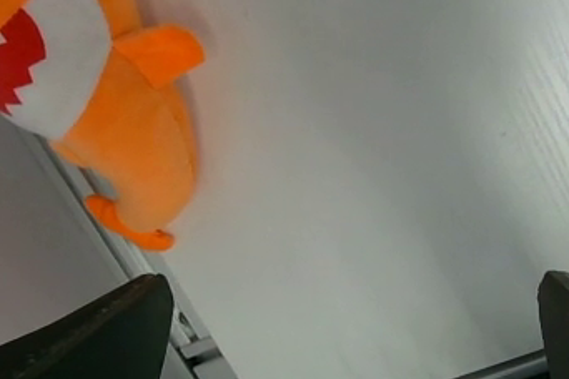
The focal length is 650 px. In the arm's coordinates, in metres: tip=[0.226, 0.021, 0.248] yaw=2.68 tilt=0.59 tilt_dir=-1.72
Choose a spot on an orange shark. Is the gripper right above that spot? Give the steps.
Orange shark: pixel (42, 57)
Where the gripper would land: (441, 117)
Gap right in the image ≈ -0.177 m
Gap up in the image ≈ 0.040 m
Image right, in the arm's axes = (cos(yaw), sin(yaw)) = (cos(2.68), sin(2.68)) = (-0.895, 0.445)
Image up, in the arm's axes = (-sin(yaw), cos(yaw)) = (-0.445, -0.895)
Move = gap right × image right + gap up × image up = -0.177 × (-0.895, 0.445) + 0.040 × (-0.445, -0.895) = (0.141, -0.115) m
Goal = tip + move = (0.226, 0.021) + (0.141, -0.115) = (0.367, -0.094) m
Distance to move = √(0.141² + (-0.115)²) = 0.182 m
Lined up (within 0.02 m)? 0.182 ≥ 0.02, so no
